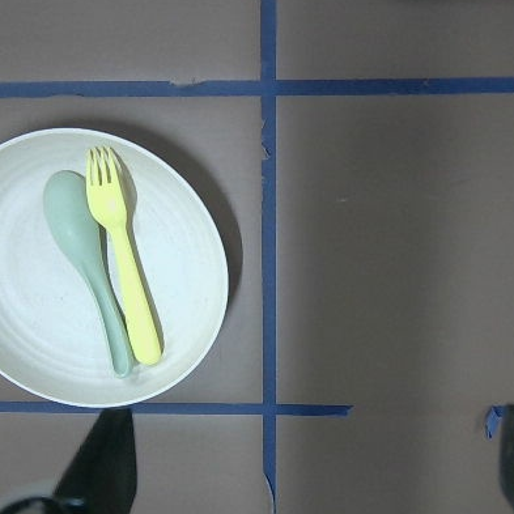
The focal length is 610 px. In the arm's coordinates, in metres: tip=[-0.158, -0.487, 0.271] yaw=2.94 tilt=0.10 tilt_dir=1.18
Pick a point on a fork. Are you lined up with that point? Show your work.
Fork: pixel (106, 195)
Spot straight below the gripper: (305, 209)
Error right in the picture ≈ -0.130 m
Error up in the picture ≈ 0.014 m
Picture right, in the arm's axes = (cos(yaw), sin(yaw)) = (cos(2.94), sin(2.94)) = (-0.980, 0.200)
Picture up, in the arm's axes = (-sin(yaw), cos(yaw)) = (-0.200, -0.980)
Move = error right × picture right + error up × picture up = -0.130 × (-0.980, 0.200) + 0.014 × (-0.200, -0.980) = (0.125, -0.040) m
Goal = tip + move = (-0.158, -0.487) + (0.125, -0.040) = (-0.033, -0.527) m
Distance to move = √(0.125² + (-0.040)²) = 0.131 m
Lined up (within 0.02 m)? 0.131 ≥ 0.02, so no
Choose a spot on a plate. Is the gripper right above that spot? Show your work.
Plate: pixel (21, 304)
Spot straight below the gripper: (305, 209)
Error right in the picture ≈ -0.206 m
Error up in the picture ≈ -0.068 m
Picture right, in the arm's axes = (cos(yaw), sin(yaw)) = (cos(2.94), sin(2.94)) = (-0.980, 0.200)
Picture up, in the arm's axes = (-sin(yaw), cos(yaw)) = (-0.200, -0.980)
Move = error right × picture right + error up × picture up = -0.206 × (-0.980, 0.200) + (-0.068) × (-0.200, -0.980) = (0.215, 0.025) m
Goal = tip + move = (-0.158, -0.487) + (0.215, 0.025) = (0.057, -0.462) m
Distance to move = √(0.215² + 0.025²) = 0.216 m
Lined up (within 0.02 m)? 0.216 ≥ 0.02, so no
